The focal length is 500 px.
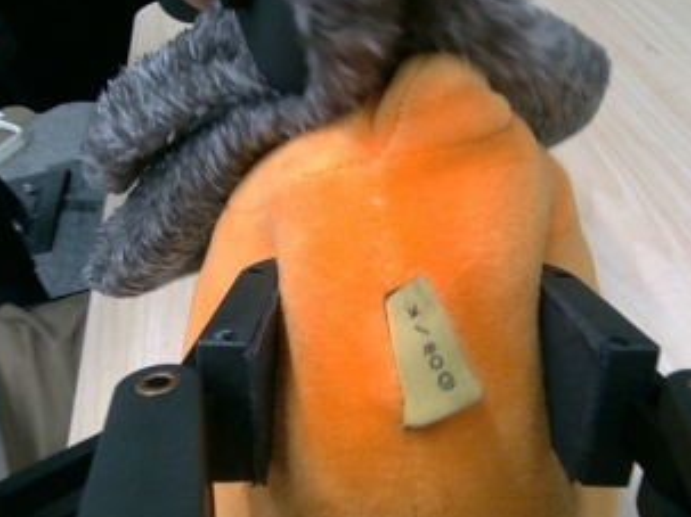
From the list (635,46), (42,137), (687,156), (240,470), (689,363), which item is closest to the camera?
(240,470)

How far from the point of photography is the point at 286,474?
7.4 centimetres

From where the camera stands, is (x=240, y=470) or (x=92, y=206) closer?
(x=240, y=470)

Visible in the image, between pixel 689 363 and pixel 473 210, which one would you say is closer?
pixel 473 210

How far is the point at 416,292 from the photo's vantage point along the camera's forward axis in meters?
0.076

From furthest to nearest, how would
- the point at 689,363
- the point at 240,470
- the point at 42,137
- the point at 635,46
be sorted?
the point at 42,137
the point at 635,46
the point at 689,363
the point at 240,470

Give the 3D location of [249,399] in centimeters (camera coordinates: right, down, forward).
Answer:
(-1.3, 2.0, 6.8)

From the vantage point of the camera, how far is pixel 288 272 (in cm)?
8.1

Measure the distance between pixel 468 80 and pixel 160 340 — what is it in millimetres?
182

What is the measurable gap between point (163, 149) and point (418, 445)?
95mm

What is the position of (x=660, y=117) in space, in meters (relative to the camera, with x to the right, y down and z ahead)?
(0.173, -0.078, 0.268)

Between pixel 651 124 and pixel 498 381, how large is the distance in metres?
0.255

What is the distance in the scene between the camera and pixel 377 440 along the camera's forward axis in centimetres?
7.1

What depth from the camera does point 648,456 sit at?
64mm

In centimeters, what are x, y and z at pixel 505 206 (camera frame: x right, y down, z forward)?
(2.6, -0.8, 8.0)

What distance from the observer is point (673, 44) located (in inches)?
12.22

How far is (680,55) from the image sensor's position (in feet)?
0.990

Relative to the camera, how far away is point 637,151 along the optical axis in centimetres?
25.4

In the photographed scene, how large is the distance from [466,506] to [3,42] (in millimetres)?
400

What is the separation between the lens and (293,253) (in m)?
0.081

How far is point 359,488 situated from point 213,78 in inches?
3.24

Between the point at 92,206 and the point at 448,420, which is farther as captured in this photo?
the point at 92,206

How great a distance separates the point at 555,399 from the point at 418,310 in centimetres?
2.6
